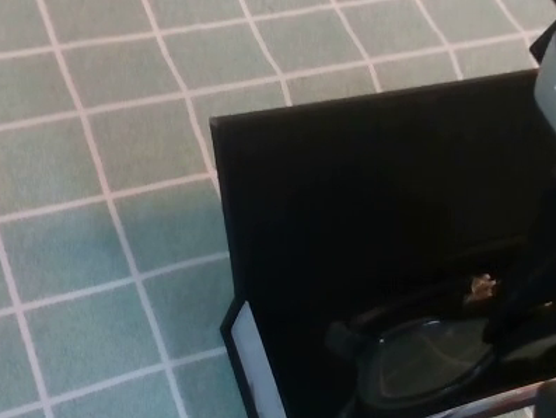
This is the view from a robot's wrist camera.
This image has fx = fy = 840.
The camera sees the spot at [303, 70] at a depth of 16.8 in.
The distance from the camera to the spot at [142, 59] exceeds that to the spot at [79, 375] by 3.2 in.
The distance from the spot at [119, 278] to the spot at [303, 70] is 5.7 in.
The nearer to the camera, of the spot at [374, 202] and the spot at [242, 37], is the spot at [374, 202].
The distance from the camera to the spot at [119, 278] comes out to 14.0 in.
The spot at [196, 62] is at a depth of 16.5 in.
